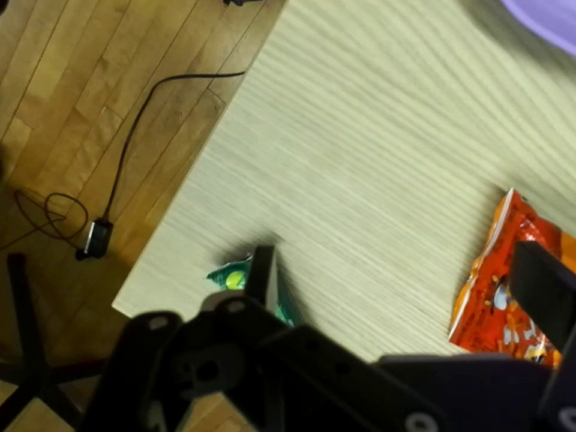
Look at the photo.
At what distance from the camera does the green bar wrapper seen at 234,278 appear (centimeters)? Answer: The camera is 29.8 centimeters from the green bar wrapper seen at 234,278.
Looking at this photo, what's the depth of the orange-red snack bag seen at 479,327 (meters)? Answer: About 0.282 meters from the camera.
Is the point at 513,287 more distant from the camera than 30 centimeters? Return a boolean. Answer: False
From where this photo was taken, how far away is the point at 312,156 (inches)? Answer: It's about 10.7 inches away.
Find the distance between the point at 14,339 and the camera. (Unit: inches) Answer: Close to 59.2 inches.
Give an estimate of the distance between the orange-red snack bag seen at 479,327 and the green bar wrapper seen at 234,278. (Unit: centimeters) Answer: Estimated: 16.4 centimeters.
